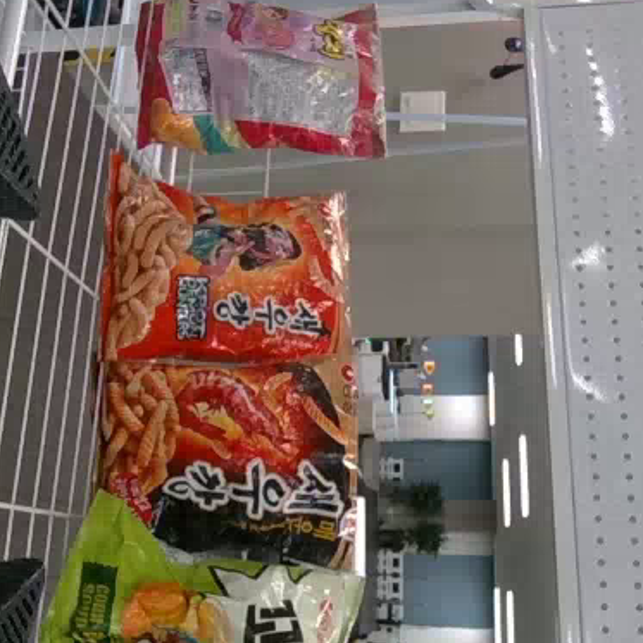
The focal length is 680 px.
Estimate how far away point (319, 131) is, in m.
0.593
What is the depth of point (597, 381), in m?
0.543
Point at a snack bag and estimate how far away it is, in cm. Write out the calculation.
Location: (240, 74)
Endpoints: (142, 71), (382, 78)
Span in pixels = sqrt((382 - 142)**2 + (78 - 71)**2) = 240 px
Physical span ~ 21.3 cm
Distance = focal length * physical span / span in pixels = 680 * 21.3 / 240 = 60.4 cm
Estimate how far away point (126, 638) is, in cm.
44.8
